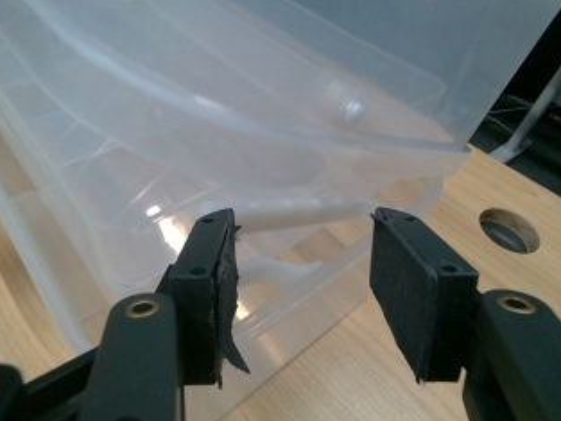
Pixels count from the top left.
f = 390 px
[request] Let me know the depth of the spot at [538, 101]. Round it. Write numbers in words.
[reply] fifty-four inches
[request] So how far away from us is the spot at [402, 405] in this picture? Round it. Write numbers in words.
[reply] nine inches
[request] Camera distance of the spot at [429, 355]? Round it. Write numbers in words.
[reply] three inches
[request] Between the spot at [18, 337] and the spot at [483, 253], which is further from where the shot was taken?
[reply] the spot at [483, 253]
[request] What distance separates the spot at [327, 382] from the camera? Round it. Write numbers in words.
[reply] nine inches
